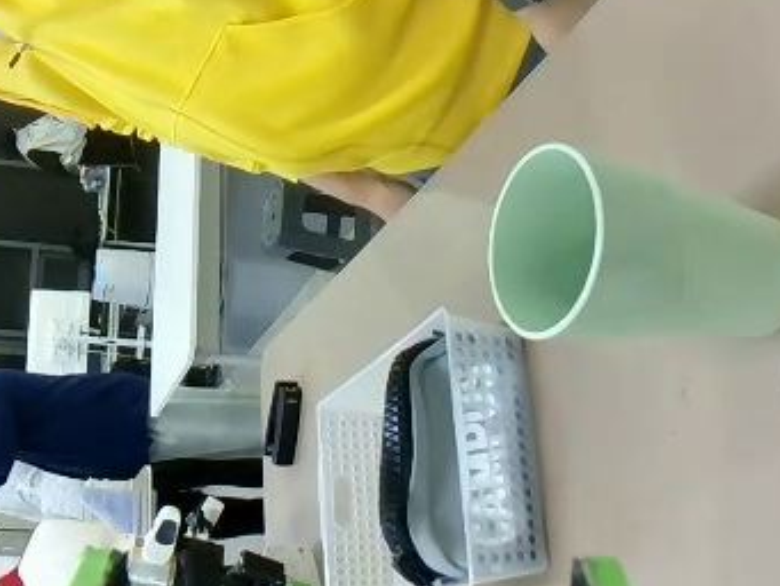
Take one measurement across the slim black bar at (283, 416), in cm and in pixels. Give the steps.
Real size ≈ 12.3 cm
Edges: (278, 466), (288, 382)
Apparent size = √((288 − 278)² + (466 − 382)²) = 85 px
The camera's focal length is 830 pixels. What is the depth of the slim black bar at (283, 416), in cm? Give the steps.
Depth = focal length × real size ÷ apparent size = 830 × 12.3 ÷ 85 = 120.1 cm
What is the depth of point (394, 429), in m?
0.612
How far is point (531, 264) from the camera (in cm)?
39.3
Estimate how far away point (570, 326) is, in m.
0.341
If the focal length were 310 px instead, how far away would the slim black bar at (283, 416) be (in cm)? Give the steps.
Depth = focal length × real size ÷ apparent size = 310 × 12.3 ÷ 85 = 44.9 cm
